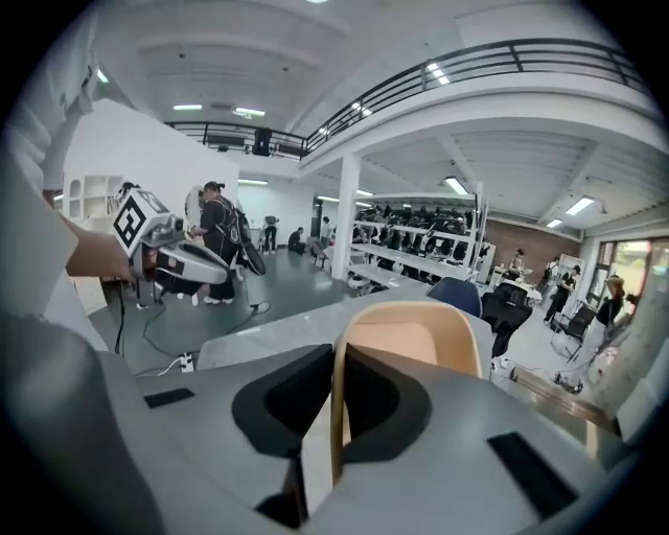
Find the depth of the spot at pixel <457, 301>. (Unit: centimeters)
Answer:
101.2 centimeters.
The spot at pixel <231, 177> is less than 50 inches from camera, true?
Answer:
No.
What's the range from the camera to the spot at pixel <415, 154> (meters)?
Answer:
2.474 meters.
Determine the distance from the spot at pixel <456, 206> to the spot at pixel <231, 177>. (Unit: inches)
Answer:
143.6 inches.
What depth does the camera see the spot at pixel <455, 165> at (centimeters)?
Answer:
239.4 centimeters.
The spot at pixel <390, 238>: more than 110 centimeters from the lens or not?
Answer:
Yes.
